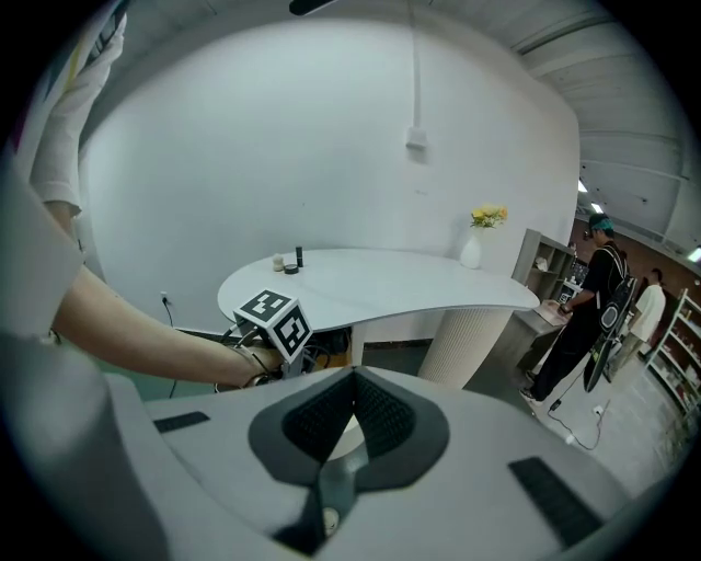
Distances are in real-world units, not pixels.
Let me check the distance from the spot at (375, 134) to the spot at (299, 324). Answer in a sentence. From the spot at (375, 134) to the spot at (299, 324) it is 878mm.
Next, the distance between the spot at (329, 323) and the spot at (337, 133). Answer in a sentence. In the real scene, the spot at (329, 323) and the spot at (337, 133) are separated by 829mm, point to point.
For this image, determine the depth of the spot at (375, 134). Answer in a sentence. The spot at (375, 134) is at a depth of 612mm.
